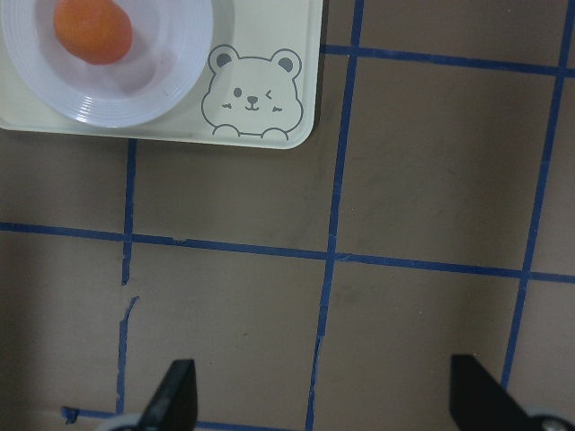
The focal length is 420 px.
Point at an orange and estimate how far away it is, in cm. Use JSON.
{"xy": [92, 29], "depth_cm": 40.5}
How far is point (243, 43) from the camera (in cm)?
46.6
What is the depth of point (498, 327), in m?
0.516
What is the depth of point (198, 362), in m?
0.522
